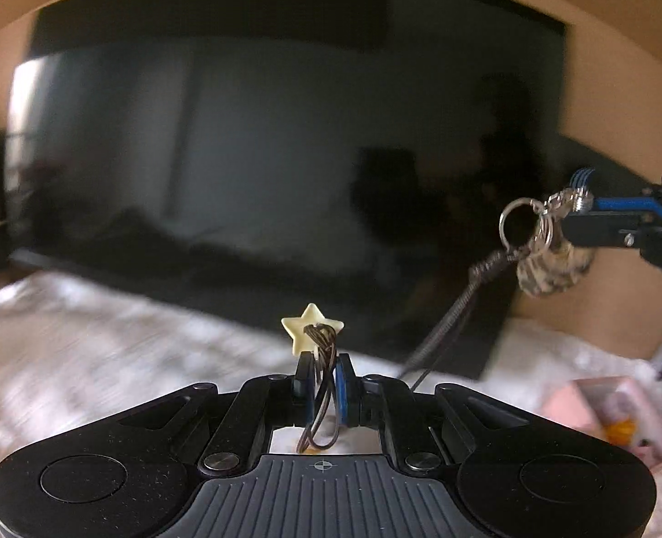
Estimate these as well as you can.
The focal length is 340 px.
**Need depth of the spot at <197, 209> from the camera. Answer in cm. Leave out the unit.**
32.9

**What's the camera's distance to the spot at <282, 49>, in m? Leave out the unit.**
0.274

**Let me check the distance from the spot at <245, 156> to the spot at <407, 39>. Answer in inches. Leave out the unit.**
7.6

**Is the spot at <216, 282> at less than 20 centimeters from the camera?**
No

